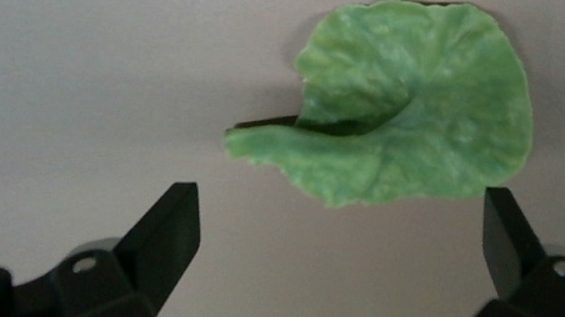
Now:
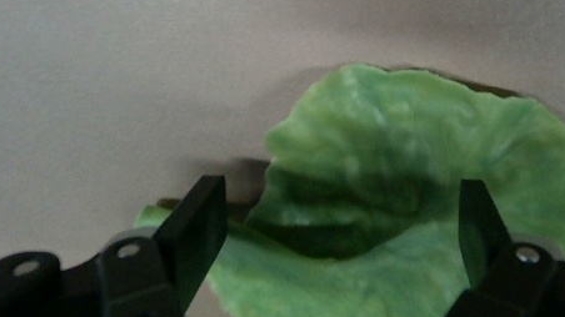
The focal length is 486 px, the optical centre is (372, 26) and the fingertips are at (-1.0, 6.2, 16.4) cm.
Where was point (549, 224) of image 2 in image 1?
[498, 89]
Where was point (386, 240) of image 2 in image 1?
[390, 118]
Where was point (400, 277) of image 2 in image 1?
[405, 143]
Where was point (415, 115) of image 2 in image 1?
[392, 31]
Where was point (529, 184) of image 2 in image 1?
[477, 62]
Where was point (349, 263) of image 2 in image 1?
[366, 136]
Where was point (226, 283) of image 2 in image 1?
[289, 167]
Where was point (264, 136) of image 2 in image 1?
[294, 64]
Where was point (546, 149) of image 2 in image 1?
[482, 35]
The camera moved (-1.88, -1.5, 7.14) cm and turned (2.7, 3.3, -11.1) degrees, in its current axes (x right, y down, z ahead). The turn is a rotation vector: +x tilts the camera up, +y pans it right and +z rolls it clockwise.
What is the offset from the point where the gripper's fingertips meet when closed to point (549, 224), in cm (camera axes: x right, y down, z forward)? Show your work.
Same point in image 1: (498, 89)
Lens distortion: small
With the camera's turn undone = (498, 89) rotated by (-2.7, -3.3, 11.1) degrees = (453, 132)
Parallax in x = 453 - 549 = -96 px
Pixels from centre = 453 - 372 = 81 px
Depth = (focal length * move right - pixels from centre * move ahead) / parallax = (486 * (-1.88) - 81 * 7.14) / (-96) = (-913.68 - 578.34) / (-96) = -1492.02 / (-96) = 15.5 cm
Right of the camera = (x - centre x) * depth / focal length = (549 - 372) * 15.5 / 486 = 5.6 cm
Down from the camera = (y - centre y) * depth / focal length = (224 - 26) * 15.5 / 486 = 6.3 cm
From the fingertips = (right, down, depth) - fingertips = (5.6, 6.3, 15.5) - (-1.0, 6.2, 16.4) = (6.6, 0.1, -0.9) cm
Between the fingers? no
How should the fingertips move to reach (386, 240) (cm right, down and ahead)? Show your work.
Same point in image 1: (390, 118)
Lens distortion: small
With the camera's turn undone = (390, 118) rotated by (-2.7, -3.3, 11.1) degrees = (342, 141)
Parallax in y = 141 - 240 = -99 px
Pixels from centre = 141 - 26 = 115 px
Depth = (focal length * move down - pixels from centre * move ahead) / parallax = (486 * (-1.5) - 115 * 7.14) / (-99) = (-729 - 821.1) / (-99) = -1550.1 / (-99) = 15.7 cm
Right of the camera = (x - centre x) * depth / focal length = (386 - 372) * 15.7 / 486 = 0.5 cm
Down from the camera = (y - centre y) * depth / focal length = (240 - 26) * 15.7 / 486 = 6.9 cm
From the fingertips = (right, down, depth) - fingertips = (0.5, 6.9, 15.7) - (-1.0, 6.2, 16.4) = (1.5, 0.7, -0.7) cm
Between the fingers? yes
